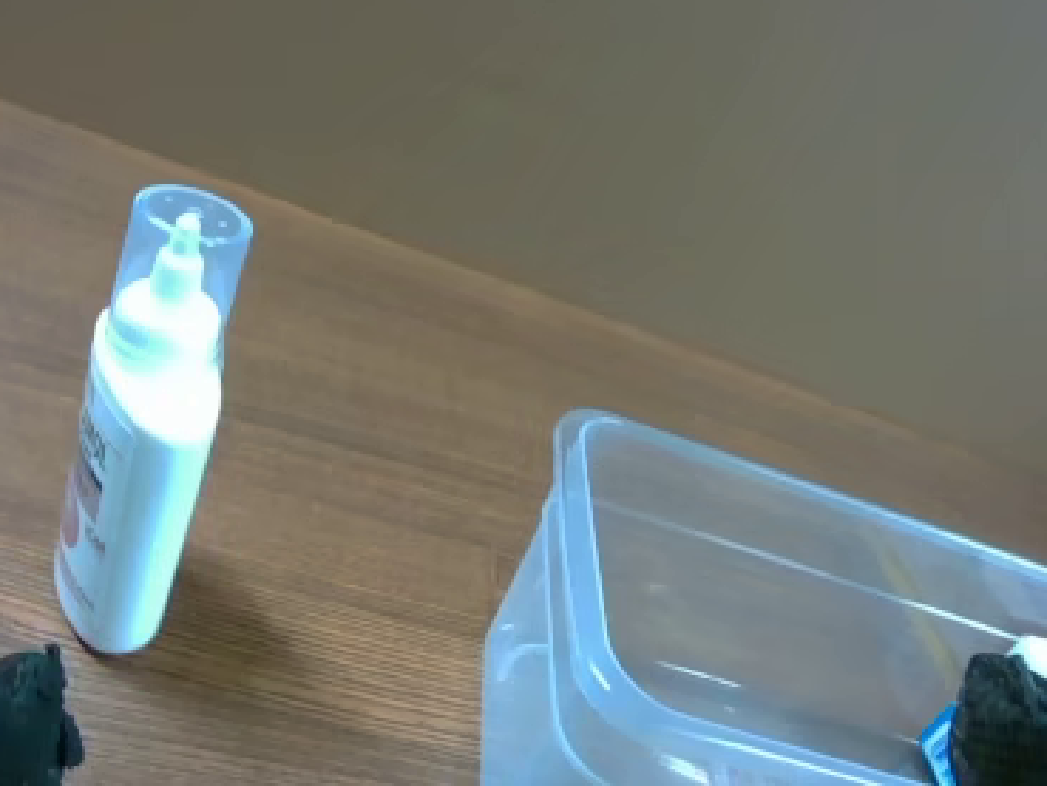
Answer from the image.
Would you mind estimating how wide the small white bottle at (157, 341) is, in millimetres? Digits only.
34
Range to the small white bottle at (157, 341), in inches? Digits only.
9.3
